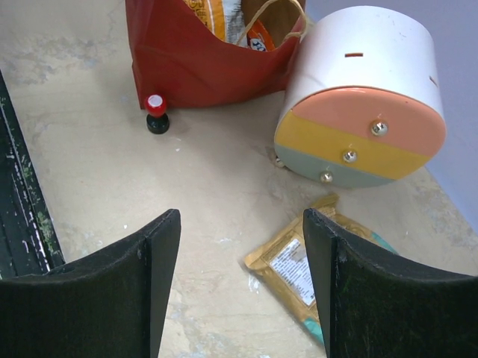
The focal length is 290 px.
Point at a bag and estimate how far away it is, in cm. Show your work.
Pixel: (183, 63)
Edge pixels: (131, 54), (295, 54)
Span in pixels = 295 - 131 = 164 px
Actual span ~ 26.0 cm
Depth = focal length * actual span / span in pixels = 290 * 26.0 / 164 = 46.0 cm
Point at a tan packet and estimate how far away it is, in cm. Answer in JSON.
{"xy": [279, 261], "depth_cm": 45.9}
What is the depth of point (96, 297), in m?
0.065
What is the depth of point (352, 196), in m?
0.574
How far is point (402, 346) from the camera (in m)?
0.063
